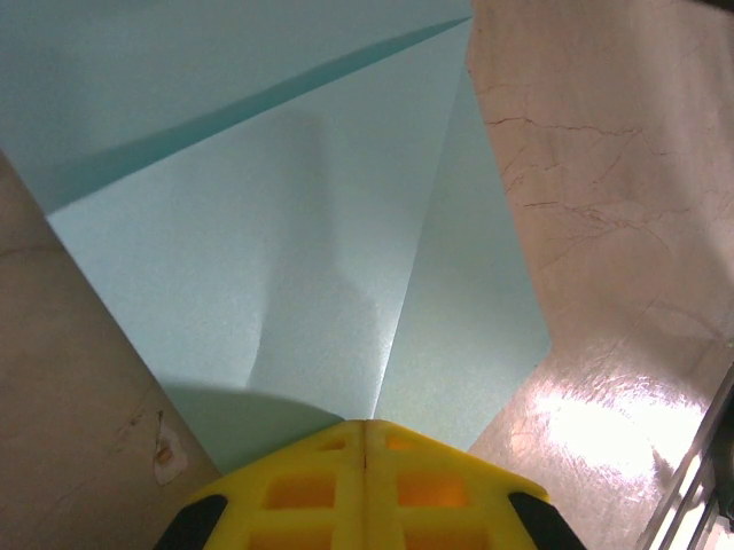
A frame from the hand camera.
I need to know: is point 127,116 over 0.04 m from the camera?
(A) Yes (B) No
A

Looking at this photo, what's the depth of point 354,371?
(A) 0.092 m (B) 0.200 m
A

Estimate the camera's range to point 237,304.
(A) 0.076 m (B) 0.026 m (C) 0.044 m (D) 0.015 m
A

Give me the direct distance from point 209,164 to point 151,91.
(A) 0.013 m (B) 0.028 m
A

